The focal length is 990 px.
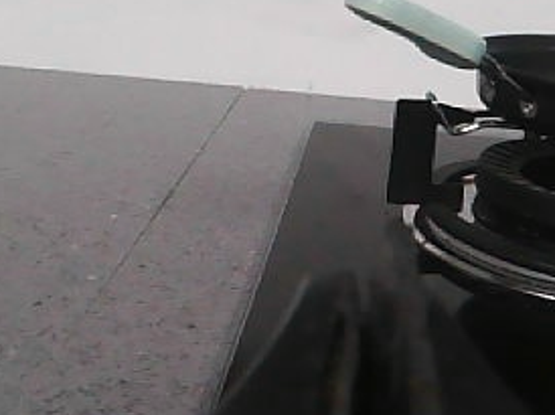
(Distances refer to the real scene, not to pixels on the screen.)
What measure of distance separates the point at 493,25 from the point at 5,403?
50.1 centimetres

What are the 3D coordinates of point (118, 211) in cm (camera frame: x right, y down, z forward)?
(-7.6, 0.1, 49.3)

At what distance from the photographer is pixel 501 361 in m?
0.357

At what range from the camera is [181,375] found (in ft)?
1.141

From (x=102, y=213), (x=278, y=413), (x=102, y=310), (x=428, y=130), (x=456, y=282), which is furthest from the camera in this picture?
(x=102, y=213)

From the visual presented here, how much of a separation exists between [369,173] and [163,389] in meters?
0.254

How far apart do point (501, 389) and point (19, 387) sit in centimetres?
26.8

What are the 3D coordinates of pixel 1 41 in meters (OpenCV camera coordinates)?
(-0.207, -0.126, 0.768)

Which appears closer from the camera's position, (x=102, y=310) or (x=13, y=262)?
(x=102, y=310)

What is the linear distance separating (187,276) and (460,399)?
0.338 m

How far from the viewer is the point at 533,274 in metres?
0.405

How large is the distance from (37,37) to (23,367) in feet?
1.513

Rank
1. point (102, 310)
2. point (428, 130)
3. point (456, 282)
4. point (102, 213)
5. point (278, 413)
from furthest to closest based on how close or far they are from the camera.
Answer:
1. point (102, 213)
2. point (428, 130)
3. point (456, 282)
4. point (102, 310)
5. point (278, 413)

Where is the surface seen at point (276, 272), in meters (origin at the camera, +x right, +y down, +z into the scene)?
(0.000, 0.027, 0.427)

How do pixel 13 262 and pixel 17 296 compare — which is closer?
pixel 17 296

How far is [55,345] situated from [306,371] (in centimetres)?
28.0

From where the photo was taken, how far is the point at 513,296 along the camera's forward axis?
0.401 m

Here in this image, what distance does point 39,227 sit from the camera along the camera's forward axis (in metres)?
0.469

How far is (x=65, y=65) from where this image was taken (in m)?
0.770

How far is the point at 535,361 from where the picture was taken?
1.173 ft

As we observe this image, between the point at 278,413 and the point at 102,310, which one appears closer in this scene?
the point at 278,413

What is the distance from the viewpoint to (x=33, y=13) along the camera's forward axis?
0.758 meters

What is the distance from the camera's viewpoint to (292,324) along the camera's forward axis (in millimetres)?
114
